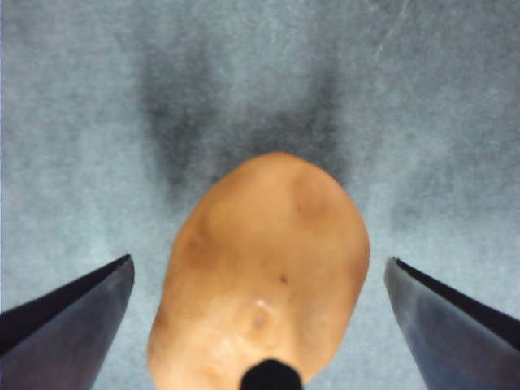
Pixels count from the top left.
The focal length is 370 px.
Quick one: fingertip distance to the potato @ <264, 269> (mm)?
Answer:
30 millimeters.
